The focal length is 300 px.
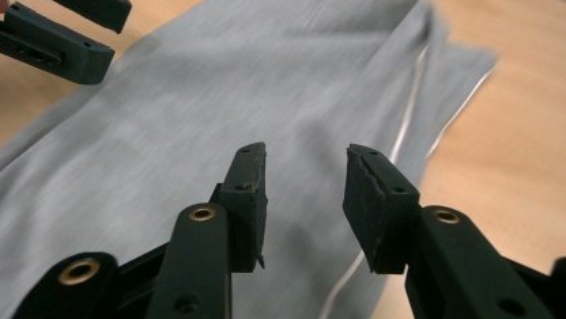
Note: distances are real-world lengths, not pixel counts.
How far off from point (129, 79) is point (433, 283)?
0.736ft

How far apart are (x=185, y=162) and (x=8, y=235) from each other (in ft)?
0.313

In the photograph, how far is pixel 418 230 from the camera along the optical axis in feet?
0.229

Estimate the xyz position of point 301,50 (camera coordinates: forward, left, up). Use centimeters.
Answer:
(21.7, -1.3, 8.0)

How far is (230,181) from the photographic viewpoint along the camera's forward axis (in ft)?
0.260

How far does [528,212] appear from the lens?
0.165 meters

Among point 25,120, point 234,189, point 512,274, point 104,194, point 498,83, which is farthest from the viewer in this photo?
point 498,83

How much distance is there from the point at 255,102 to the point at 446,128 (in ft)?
0.419

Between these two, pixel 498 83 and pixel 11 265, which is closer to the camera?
pixel 11 265

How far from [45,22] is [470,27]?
30.3 cm

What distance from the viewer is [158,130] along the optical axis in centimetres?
19.1

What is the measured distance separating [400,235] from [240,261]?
4.2 centimetres

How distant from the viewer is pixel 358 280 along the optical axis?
14.4 cm

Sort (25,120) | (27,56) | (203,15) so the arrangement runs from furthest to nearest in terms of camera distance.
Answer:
(203,15)
(25,120)
(27,56)

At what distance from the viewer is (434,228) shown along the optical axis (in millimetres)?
65

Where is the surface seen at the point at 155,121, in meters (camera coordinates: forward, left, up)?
(0.196, 0.084, 0.025)

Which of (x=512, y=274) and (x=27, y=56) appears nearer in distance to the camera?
(x=512, y=274)

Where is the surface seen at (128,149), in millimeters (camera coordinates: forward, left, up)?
(184, 96, 6)

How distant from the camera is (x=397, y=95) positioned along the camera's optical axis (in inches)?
7.58

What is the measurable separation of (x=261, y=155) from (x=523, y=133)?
0.193m

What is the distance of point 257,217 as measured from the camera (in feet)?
0.264

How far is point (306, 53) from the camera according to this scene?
21.6cm

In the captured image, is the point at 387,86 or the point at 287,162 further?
the point at 387,86
